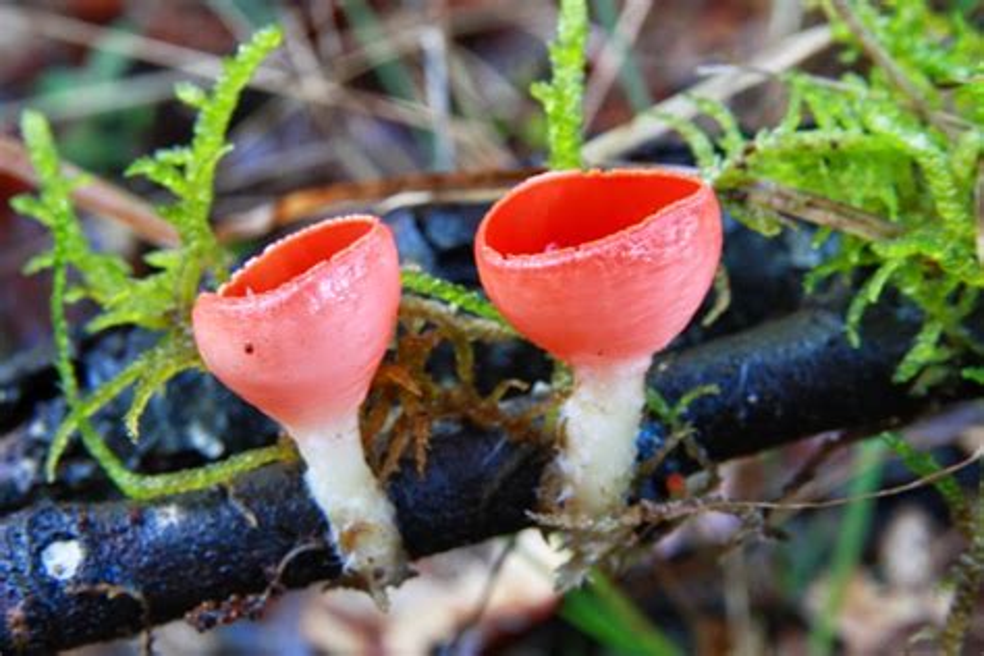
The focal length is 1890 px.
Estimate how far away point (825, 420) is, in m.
0.241
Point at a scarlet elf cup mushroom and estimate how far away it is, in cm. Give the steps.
Pixel: (318, 366)
Edges: (289, 237), (372, 586)
Size in the image = √((372 - 289)² + (586 - 237)²) = 359 px
True size ≈ 3.9 cm
Depth = focal length × true size / size in the image = 1890 × 3.9 / 359 = 20.5 cm
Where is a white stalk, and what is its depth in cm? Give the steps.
Pixel: (351, 501)
Edges: (320, 426), (387, 582)
Size in the image = √((387 - 320)² + (582 - 426)²) = 170 px
True size ≈ 2.0 cm
Depth = focal length × true size / size in the image = 1890 × 2.0 / 170 = 22.2 cm
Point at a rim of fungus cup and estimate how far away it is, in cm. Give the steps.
Pixel: (594, 241)
Edges: (476, 239), (706, 185)
Size in the image = √((706 - 476)² + (239 - 185)²) = 236 px
True size ≈ 2.5 cm
Depth = focal length × true size / size in the image = 1890 × 2.5 / 236 = 20.0 cm
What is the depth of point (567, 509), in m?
0.230
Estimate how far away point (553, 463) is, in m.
0.231
